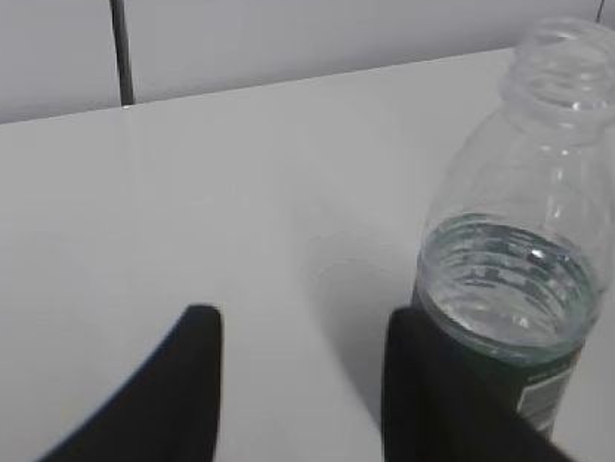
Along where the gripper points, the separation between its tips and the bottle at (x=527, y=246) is 4 inches.
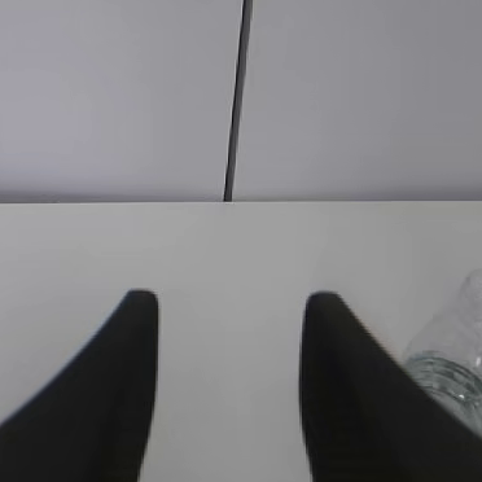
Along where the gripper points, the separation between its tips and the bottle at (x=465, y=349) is 7 inches.
